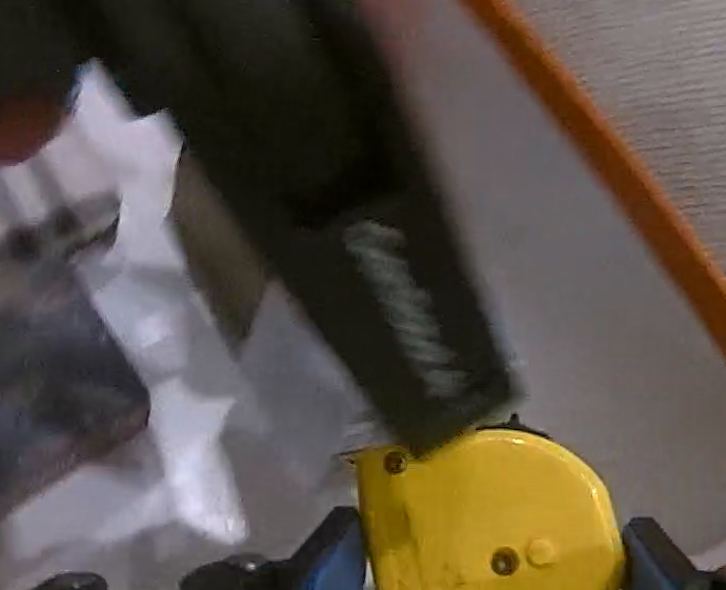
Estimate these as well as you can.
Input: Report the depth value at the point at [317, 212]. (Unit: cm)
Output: 7.1
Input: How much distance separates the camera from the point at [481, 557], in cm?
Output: 11.2
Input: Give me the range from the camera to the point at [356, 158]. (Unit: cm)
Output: 7.0
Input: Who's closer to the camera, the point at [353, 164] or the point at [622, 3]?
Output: point at [353, 164]
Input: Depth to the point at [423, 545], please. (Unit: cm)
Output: 11.5
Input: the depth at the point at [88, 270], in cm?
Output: 20.7
